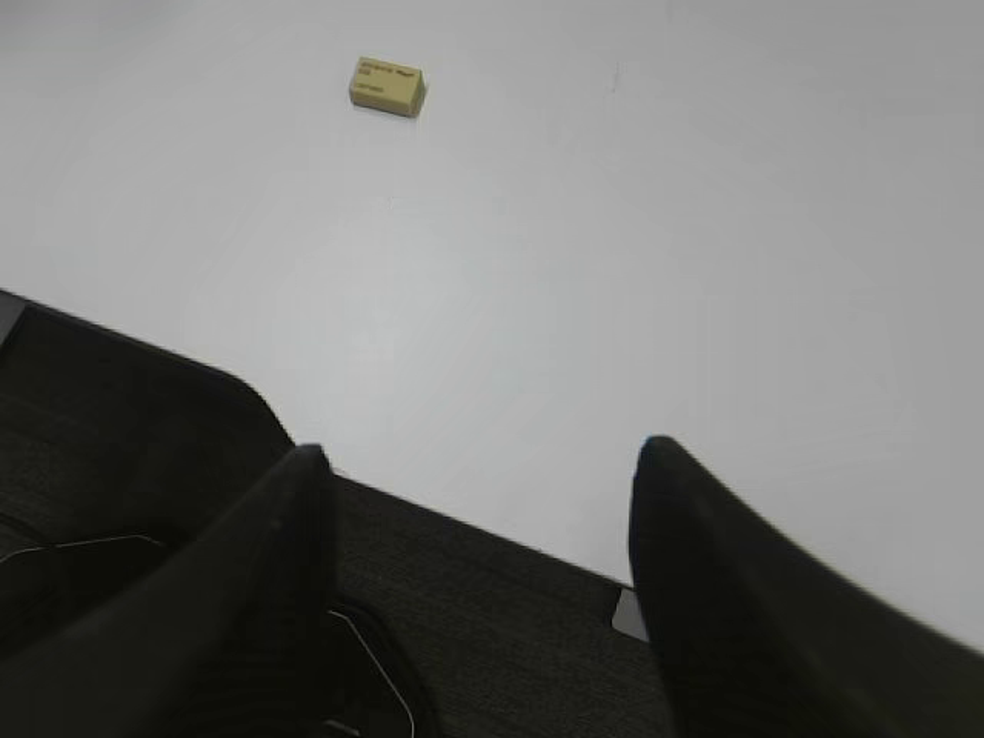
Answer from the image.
Aiming the end effector at the eraser located at (385, 85) requires, in the camera image, a move up.
In the gripper's forward direction, the gap from the tips to the eraser located at (385, 85) measures 28 centimetres.
The arm's lateral step to align the jaws with the eraser located at (385, 85) is 4 centimetres left.
